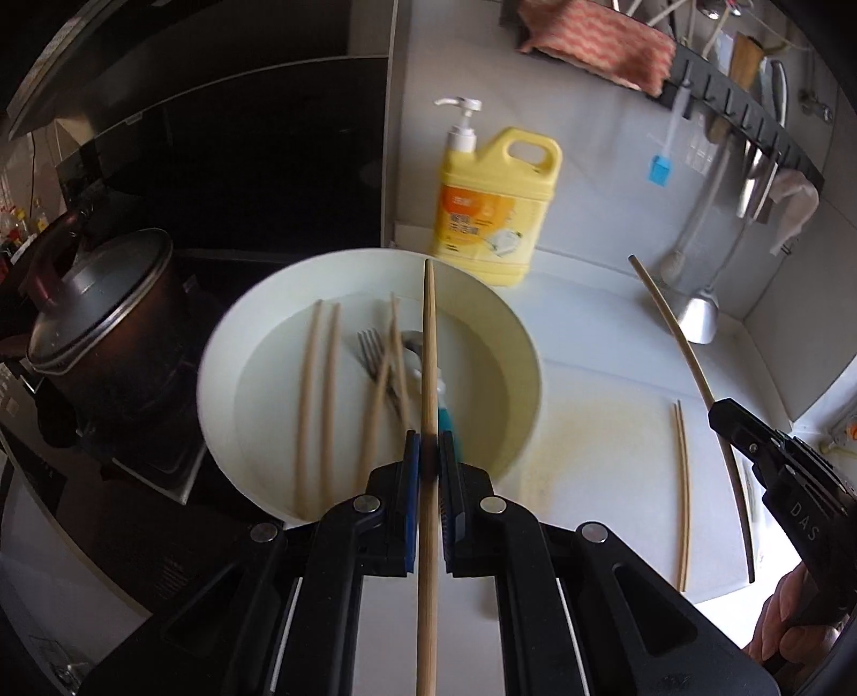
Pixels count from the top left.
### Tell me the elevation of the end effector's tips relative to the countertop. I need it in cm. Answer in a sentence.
I'd estimate 14.9 centimeters.

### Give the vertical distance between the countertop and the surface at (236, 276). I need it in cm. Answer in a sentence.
It's 0.0 centimeters up.

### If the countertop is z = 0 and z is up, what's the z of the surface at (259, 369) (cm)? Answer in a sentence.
It's 2.6 centimeters up.

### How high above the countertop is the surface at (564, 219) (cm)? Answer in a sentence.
Its height is 9.4 centimeters.

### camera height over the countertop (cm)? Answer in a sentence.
It's 27.1 centimeters up.

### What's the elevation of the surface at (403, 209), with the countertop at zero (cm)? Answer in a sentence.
It's 6.1 centimeters up.

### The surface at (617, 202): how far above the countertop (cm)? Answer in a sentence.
Its height is 14.7 centimeters.

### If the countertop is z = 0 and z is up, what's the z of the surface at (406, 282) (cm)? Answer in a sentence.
Its height is 4.6 centimeters.

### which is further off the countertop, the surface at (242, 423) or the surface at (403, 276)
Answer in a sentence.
The surface at (403, 276) is higher.

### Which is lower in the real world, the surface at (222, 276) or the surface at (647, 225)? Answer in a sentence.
The surface at (222, 276) is lower.

